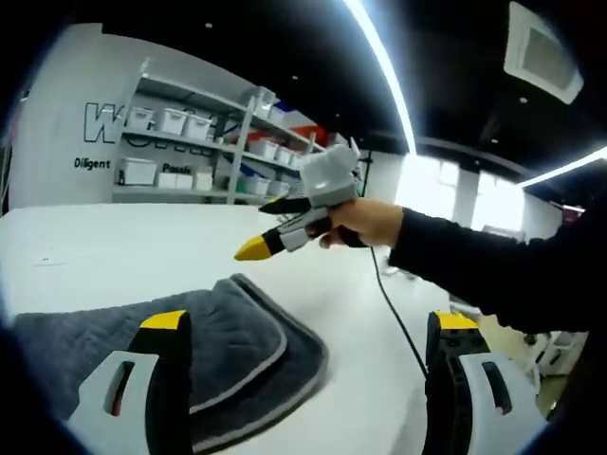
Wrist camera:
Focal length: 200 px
what is distance of the spot at pixel (193, 195) to the camera
Answer in m. Number only. 2.54
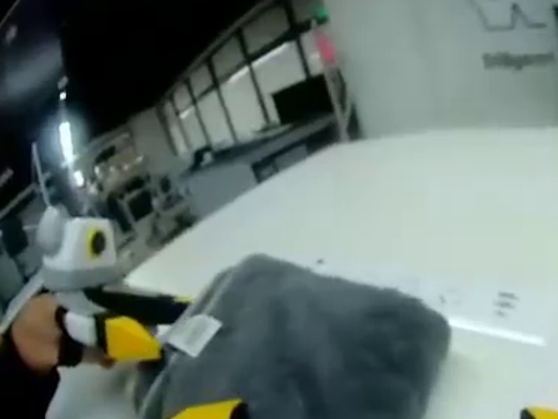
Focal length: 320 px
what is distance of the spot at pixel (461, 317) to the camera
Answer in m. Number only. 0.19
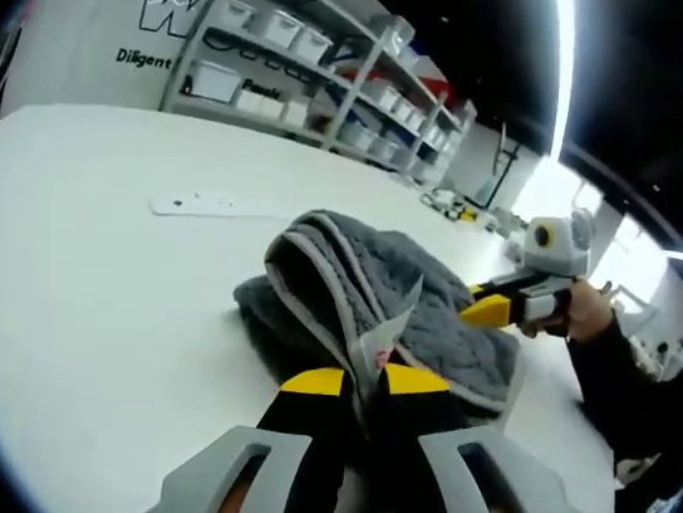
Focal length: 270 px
what is distance of the spot at pixel (249, 44) to the camera
Answer in m. Number only. 1.68
